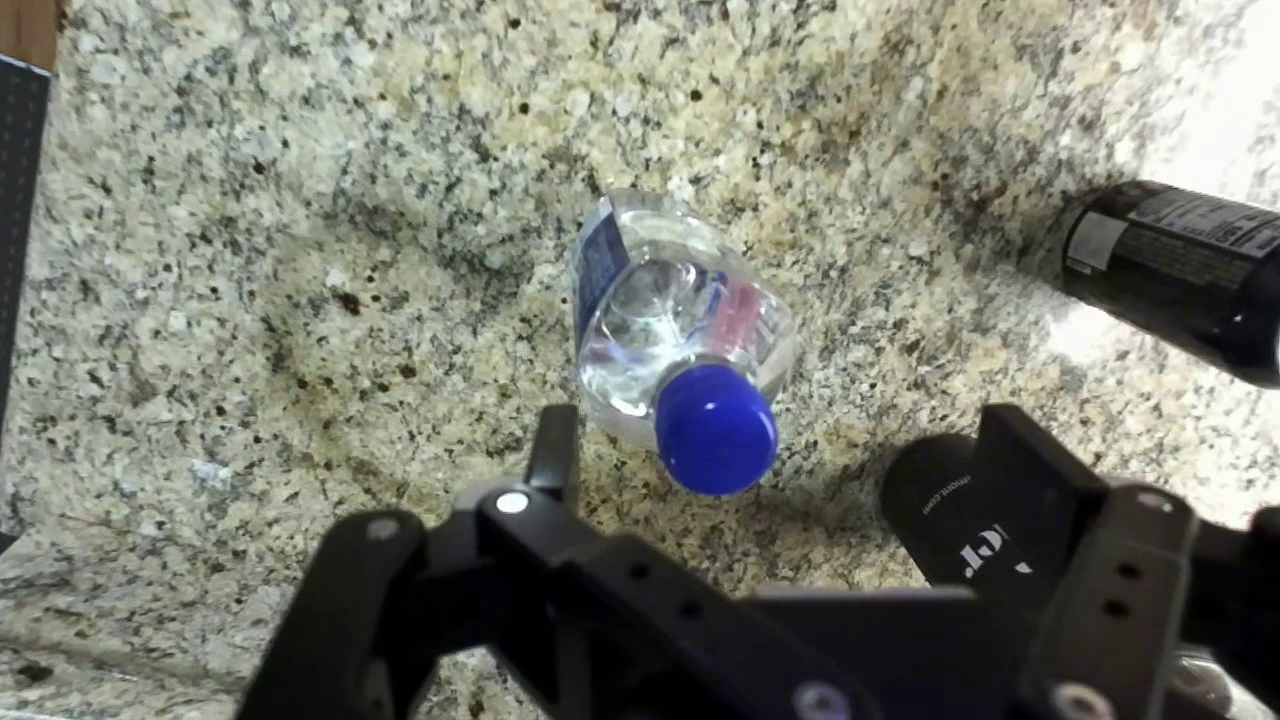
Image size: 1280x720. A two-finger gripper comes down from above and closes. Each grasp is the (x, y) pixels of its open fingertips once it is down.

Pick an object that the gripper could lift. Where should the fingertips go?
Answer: [[567, 387], [830, 373]]

